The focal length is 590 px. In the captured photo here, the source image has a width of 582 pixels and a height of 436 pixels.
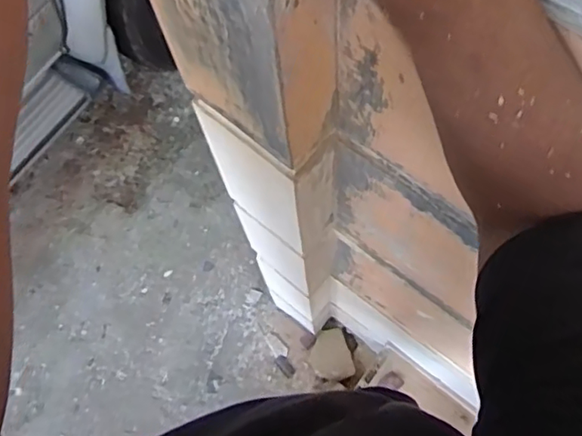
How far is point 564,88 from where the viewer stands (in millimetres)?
315

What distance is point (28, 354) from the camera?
199.7cm

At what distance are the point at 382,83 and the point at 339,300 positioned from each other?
112.4cm

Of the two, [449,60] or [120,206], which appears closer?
[449,60]

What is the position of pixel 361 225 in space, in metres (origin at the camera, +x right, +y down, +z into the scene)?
(0.109, 0.011, 0.893)

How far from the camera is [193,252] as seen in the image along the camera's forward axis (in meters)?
2.047

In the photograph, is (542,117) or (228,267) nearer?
(542,117)

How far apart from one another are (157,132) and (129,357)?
802 mm

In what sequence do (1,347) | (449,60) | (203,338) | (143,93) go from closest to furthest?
(1,347) → (449,60) → (203,338) → (143,93)

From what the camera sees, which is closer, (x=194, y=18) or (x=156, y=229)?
(x=194, y=18)

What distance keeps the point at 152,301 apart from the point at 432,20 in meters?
1.872

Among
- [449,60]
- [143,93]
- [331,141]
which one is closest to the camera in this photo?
[449,60]

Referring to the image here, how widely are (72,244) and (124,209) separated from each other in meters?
0.215

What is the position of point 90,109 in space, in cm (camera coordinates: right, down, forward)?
(-74.8, -40.6, 224.2)

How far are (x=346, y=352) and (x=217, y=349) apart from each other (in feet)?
1.399

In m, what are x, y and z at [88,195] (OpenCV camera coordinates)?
(-0.718, -0.079, 2.128)

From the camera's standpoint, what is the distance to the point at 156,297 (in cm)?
203.0

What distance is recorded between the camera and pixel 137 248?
6.775 feet

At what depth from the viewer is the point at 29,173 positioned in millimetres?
2134

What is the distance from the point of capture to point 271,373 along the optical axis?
1914 mm

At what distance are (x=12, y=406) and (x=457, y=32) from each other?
2070mm

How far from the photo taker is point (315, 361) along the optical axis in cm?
189.7

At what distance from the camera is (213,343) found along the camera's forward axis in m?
1.965
